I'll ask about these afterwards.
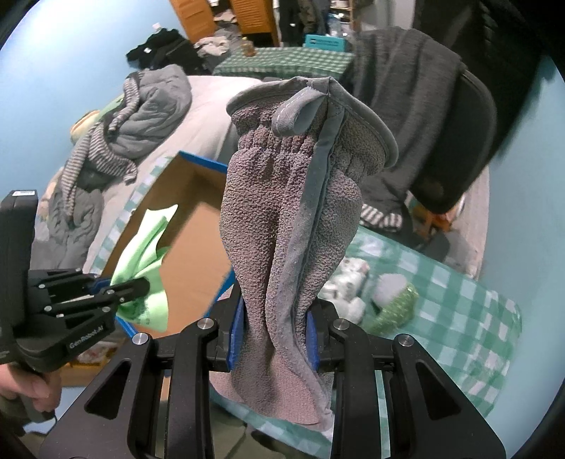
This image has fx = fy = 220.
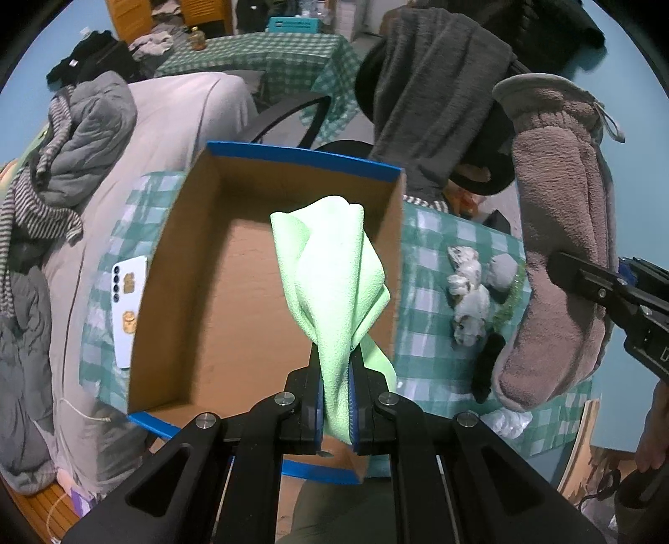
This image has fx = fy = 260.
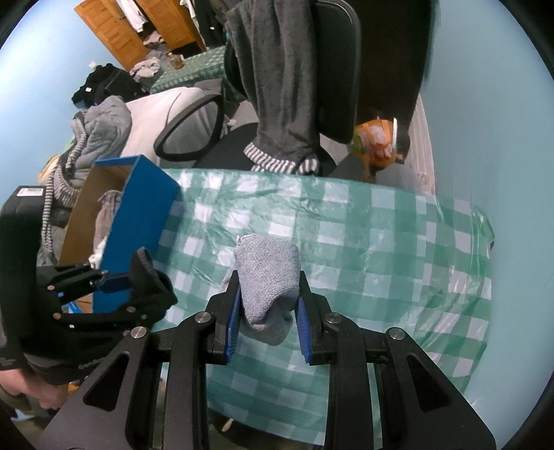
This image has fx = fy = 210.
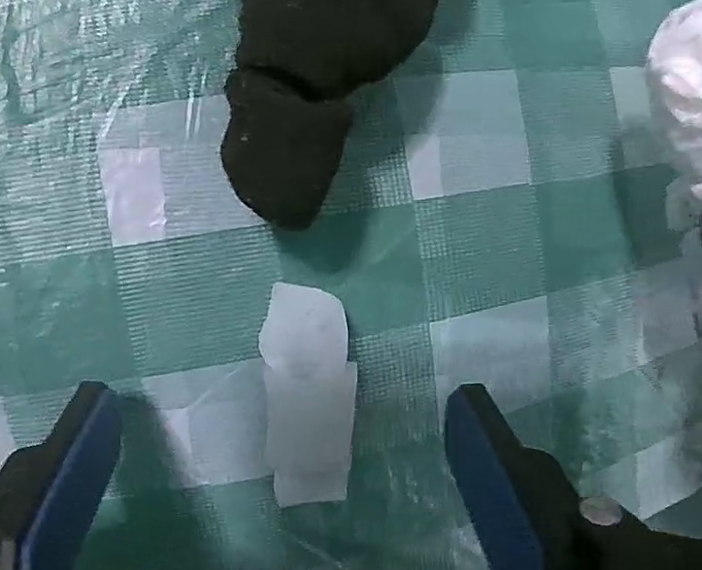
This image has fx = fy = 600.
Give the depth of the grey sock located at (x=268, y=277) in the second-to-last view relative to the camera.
About 9.8 cm from the camera.
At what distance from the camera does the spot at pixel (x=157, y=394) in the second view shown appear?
It's 21.3 cm away.
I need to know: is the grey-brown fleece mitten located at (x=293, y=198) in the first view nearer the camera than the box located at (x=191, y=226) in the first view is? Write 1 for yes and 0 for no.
1
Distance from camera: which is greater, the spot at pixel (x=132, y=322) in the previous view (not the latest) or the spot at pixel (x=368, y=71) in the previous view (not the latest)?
The spot at pixel (x=368, y=71) in the previous view (not the latest) sits farther back.
